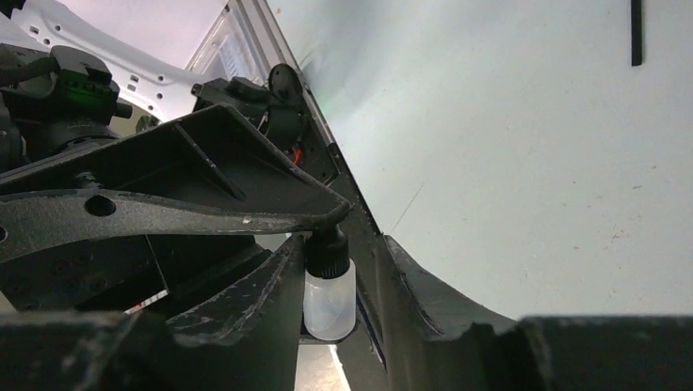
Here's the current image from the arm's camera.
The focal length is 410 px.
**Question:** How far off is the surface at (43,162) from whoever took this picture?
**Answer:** 14.1 centimeters

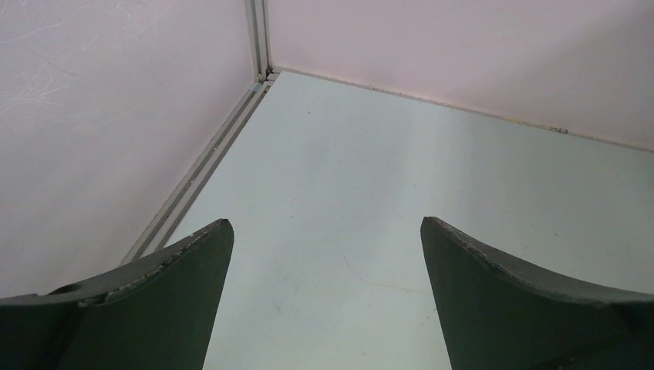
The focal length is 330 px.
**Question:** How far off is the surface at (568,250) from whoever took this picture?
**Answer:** 47.0 centimeters

